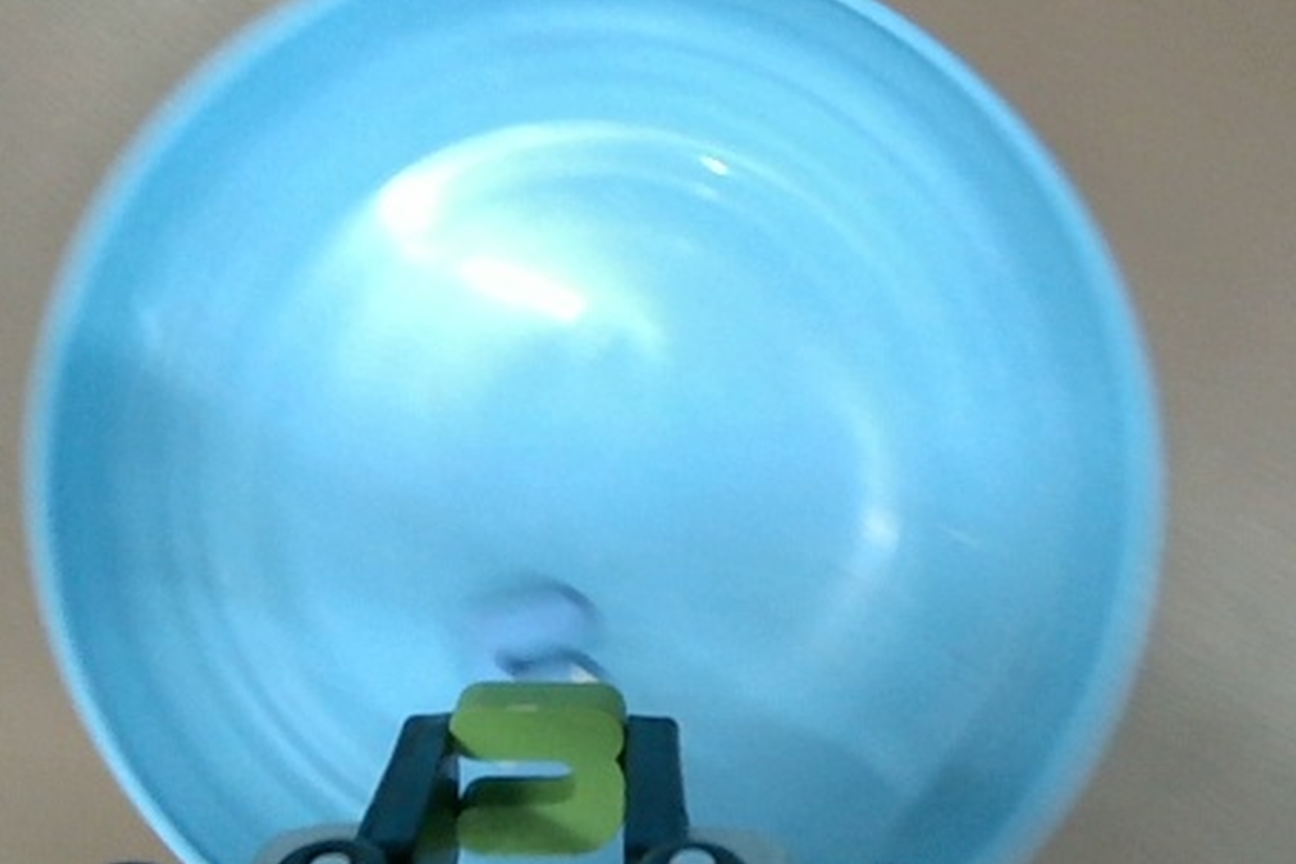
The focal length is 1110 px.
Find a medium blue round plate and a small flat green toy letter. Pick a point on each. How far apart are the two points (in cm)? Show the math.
Medium blue round plate: at (256, 278), depth ≈ 21.3 cm
Small flat green toy letter: at (596, 788), depth ≈ 14.8 cm
Offset across the image ≈ 10.0 cm
Depth offset = 21.3 − 14.8 = 6.5 cm
Distance = √(offset across the image² + depth offset²) = √(10.0² + 6.5²) = 11.9 cm
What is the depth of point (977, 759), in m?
0.205
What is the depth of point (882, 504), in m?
0.215
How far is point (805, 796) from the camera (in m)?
0.215
